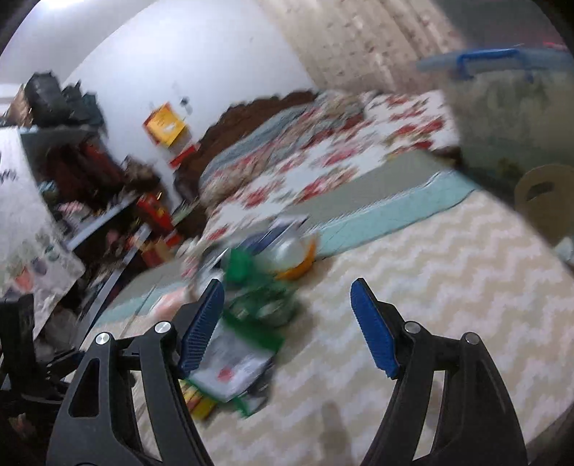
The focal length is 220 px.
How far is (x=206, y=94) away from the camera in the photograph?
191.0 centimetres

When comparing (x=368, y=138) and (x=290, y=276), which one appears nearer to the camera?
(x=290, y=276)

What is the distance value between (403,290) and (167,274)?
561mm

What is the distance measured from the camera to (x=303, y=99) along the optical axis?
2.078 m

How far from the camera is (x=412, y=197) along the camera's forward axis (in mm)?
281

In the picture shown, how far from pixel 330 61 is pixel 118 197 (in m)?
2.281

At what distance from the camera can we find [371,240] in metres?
0.258

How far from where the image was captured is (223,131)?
207.1cm

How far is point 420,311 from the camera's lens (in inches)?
5.80

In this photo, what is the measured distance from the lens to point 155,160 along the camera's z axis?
2045mm

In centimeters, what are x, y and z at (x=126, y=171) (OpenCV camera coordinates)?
(-158.4, -59.8, 174.0)

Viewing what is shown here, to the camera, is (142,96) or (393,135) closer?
(393,135)

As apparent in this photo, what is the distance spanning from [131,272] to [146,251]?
229 millimetres

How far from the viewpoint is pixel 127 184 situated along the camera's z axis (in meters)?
1.714

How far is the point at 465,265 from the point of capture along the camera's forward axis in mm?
151

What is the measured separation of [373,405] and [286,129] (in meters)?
1.968

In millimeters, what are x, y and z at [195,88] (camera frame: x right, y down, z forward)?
(-969, -1519, 1853)

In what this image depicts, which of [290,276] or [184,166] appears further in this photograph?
[184,166]

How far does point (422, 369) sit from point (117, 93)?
294.7 cm

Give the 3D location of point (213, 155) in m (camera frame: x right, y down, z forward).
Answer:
(-0.761, -0.802, 2.128)

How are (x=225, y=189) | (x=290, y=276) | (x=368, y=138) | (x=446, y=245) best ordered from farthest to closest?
(x=225, y=189) > (x=368, y=138) > (x=290, y=276) > (x=446, y=245)

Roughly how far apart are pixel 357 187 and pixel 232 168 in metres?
1.339

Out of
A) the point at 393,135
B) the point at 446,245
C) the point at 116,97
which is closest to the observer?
the point at 446,245
